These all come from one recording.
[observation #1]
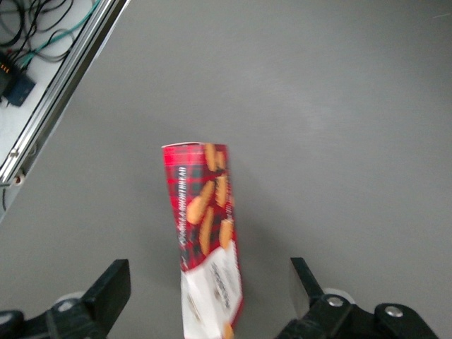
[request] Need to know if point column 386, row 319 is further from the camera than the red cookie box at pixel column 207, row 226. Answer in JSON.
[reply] {"value": false}
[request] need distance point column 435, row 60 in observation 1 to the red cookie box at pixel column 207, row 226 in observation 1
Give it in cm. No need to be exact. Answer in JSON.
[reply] {"value_cm": 33}
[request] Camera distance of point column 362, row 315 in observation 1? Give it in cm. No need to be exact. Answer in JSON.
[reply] {"value_cm": 10}
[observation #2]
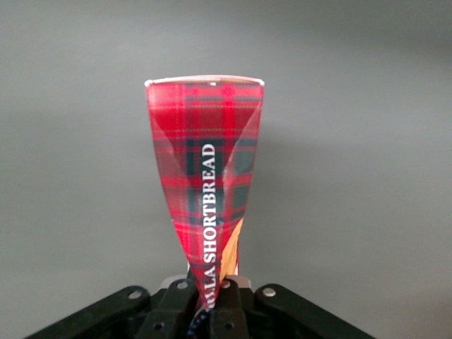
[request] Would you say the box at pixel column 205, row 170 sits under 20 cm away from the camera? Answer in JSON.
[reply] {"value": true}
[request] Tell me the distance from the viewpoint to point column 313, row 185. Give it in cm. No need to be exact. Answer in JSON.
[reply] {"value_cm": 42}
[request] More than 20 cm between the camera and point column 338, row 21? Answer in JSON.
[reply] {"value": true}
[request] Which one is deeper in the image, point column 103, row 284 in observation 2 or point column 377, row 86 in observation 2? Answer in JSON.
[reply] {"value": "point column 103, row 284 in observation 2"}
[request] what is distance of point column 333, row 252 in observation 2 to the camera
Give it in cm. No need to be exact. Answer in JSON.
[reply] {"value_cm": 46}
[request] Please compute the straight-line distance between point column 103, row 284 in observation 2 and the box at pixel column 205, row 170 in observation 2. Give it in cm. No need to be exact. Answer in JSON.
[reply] {"value_cm": 45}
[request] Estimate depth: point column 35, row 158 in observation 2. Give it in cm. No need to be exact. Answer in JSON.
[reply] {"value_cm": 39}
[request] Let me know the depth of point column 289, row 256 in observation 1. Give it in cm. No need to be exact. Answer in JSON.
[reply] {"value_cm": 36}
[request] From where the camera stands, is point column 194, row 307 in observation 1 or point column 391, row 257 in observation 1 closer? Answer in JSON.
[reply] {"value": "point column 194, row 307 in observation 1"}
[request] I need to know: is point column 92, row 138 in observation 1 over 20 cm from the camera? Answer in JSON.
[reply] {"value": true}
